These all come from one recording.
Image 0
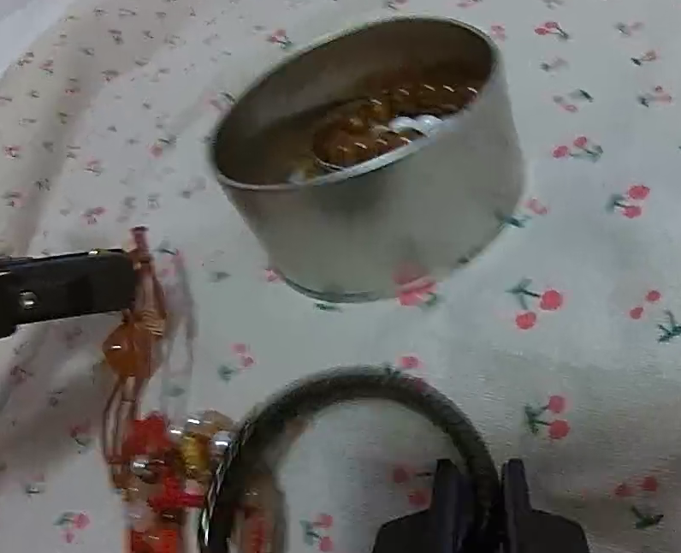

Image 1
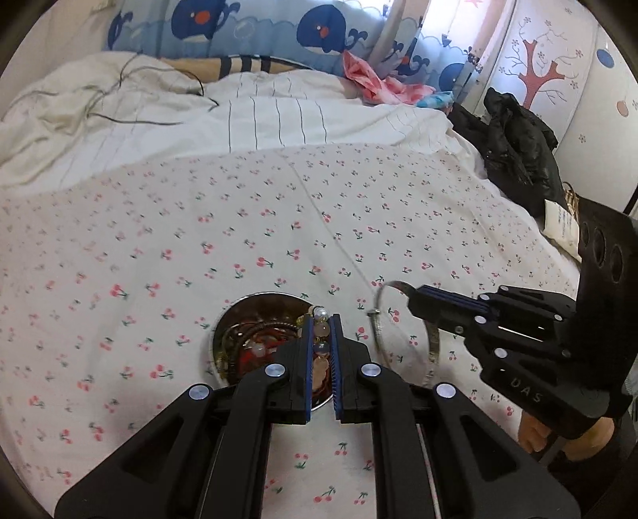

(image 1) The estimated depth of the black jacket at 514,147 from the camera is 58.8 centimeters.
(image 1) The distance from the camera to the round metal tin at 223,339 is 16.0 centimeters.
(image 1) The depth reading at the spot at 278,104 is 48.3 centimeters.
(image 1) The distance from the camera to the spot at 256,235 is 27.9 centimeters.
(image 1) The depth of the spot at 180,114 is 42.8 centimeters.
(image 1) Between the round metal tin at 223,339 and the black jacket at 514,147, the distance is 98.6 centimeters.
